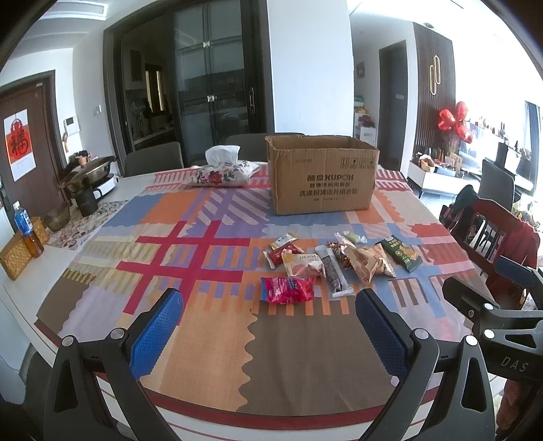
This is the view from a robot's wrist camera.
Question: What depth would a depth sensor at the camera report for point column 219, row 199?
[A] 1.901 m
[B] 0.545 m
[C] 0.826 m
[D] 1.253 m
Answer: B

Question: What depth would a depth sensor at the camera report for point column 245, row 293?
[A] 0.446 m
[B] 0.191 m
[C] 0.292 m
Answer: C

Question: What depth would a depth sensor at the camera report for point column 343, row 343?
[A] 0.406 m
[B] 0.215 m
Answer: B

Question: What depth would a depth sensor at the camera report for point column 319, row 222?
[A] 0.676 m
[B] 0.432 m
Answer: B

